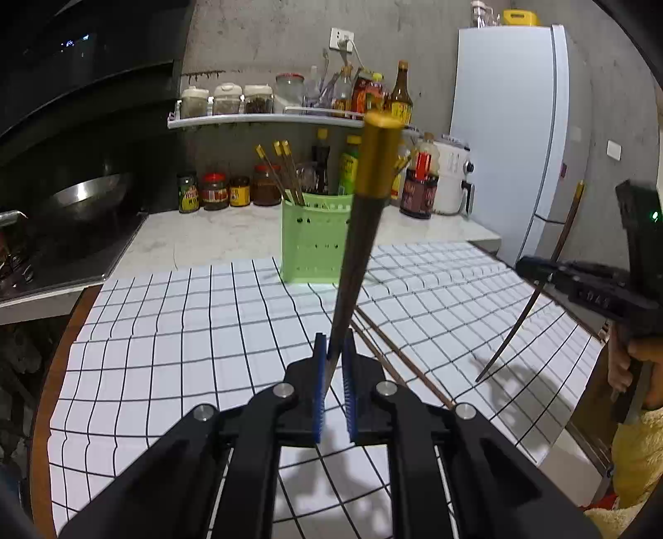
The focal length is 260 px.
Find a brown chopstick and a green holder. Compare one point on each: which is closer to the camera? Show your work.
Brown chopstick: pixel (397, 350), depth ≈ 30.1 cm
Green holder: pixel (314, 231), depth ≈ 37.3 cm
Comparison: 30.1 < 37.3
Answer: brown chopstick
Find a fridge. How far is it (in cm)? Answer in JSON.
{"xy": [519, 167], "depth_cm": 66.9}
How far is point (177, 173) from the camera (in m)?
0.650
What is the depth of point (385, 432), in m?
0.062
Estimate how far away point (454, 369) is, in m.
0.279
